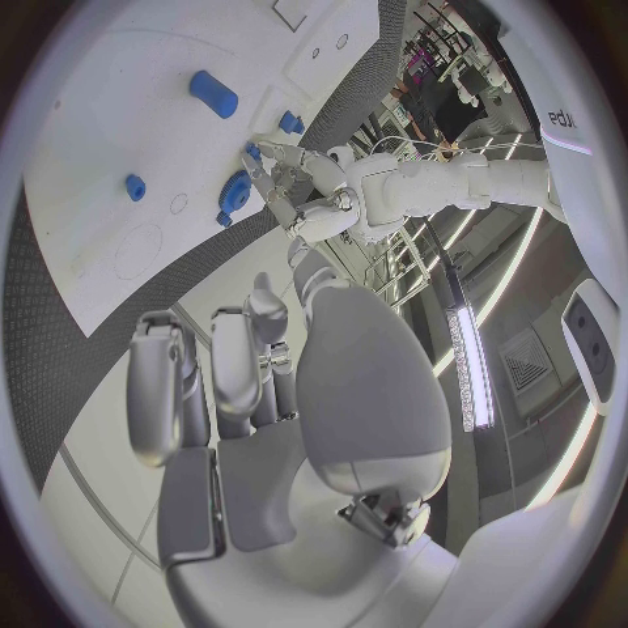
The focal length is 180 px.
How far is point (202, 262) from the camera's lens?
0.31 meters

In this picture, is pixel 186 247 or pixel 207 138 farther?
pixel 186 247

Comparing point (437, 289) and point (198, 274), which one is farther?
point (437, 289)

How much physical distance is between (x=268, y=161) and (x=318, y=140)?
20.1cm

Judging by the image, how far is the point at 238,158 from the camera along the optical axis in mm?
194

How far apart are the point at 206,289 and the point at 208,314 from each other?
0.16m

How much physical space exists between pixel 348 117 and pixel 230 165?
40.5 centimetres

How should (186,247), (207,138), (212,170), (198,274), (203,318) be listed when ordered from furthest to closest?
(203,318) → (198,274) → (186,247) → (212,170) → (207,138)

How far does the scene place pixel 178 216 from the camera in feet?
0.55

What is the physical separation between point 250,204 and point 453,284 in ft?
2.32

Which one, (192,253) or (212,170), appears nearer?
(212,170)

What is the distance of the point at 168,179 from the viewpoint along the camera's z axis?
0.389ft

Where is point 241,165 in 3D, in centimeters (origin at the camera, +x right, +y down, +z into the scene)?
(-9.6, -17.0, 20.9)

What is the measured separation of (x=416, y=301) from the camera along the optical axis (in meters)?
2.23

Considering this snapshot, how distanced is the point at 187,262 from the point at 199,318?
0.87 m

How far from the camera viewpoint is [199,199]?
184 mm

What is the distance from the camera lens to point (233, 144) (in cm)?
16.3

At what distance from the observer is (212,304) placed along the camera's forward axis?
107.3cm

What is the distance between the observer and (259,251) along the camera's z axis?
1332mm

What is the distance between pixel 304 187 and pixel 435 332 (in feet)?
7.10

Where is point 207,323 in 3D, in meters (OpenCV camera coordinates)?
(-0.628, 0.054, 0.997)

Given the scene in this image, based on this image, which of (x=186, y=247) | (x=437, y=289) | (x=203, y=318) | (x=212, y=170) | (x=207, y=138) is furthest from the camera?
(x=437, y=289)

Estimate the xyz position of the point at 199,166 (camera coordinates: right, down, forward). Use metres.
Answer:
(-0.118, -0.127, 0.145)
